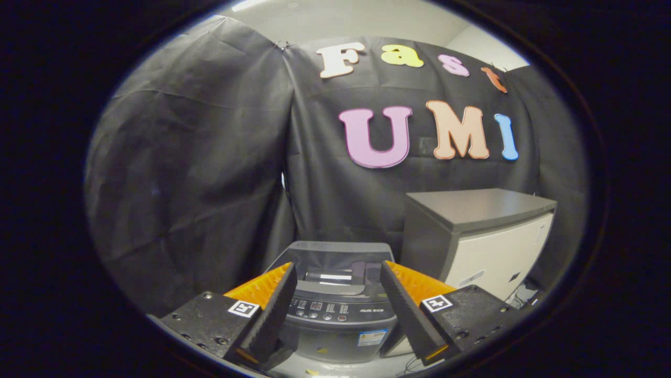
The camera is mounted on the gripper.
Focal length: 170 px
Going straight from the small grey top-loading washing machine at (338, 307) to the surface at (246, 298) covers thirty centimetres.
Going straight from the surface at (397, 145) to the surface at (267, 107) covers fifty-two centimetres.
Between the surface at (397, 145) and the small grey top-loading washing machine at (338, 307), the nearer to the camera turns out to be the small grey top-loading washing machine at (338, 307).
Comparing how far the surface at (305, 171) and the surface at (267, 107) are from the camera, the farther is the surface at (305, 171).
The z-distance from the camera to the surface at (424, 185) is sixty-two centimetres.
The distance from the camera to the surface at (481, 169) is fifty-six centimetres.
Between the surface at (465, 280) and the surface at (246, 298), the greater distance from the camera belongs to the surface at (465, 280).
